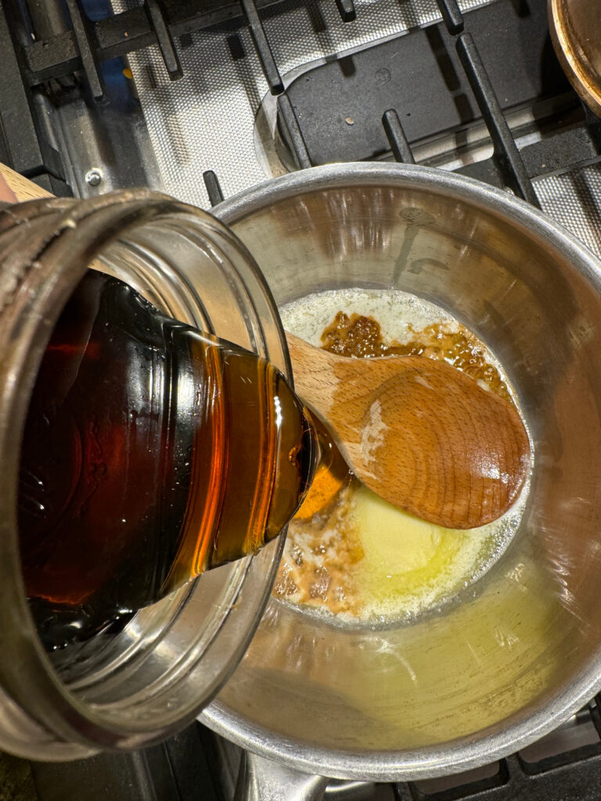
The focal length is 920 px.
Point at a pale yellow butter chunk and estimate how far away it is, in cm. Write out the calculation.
Pixel: (393, 535)
Endpoints: (354, 503), (428, 563)
Size in the image = √((428 − 354)² + (563 − 503)²) = 95 px
Actual size ≈ 3.7 cm
Depth = focal length × actual size / size in the image = 920 × 3.7 / 95 = 35.8 cm
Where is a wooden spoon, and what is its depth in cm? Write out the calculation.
Pixel: (419, 432)
Endpoints: (291, 358), (520, 490)
Size in the image = √((520 − 291)² + (490 − 358)²) = 264 px
Actual size ≈ 9.6 cm
Depth = focal length × actual size / size in the image = 920 × 9.6 / 264 = 33.5 cm
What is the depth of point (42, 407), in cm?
23.0
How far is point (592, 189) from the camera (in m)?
0.390
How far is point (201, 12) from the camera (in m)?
0.357
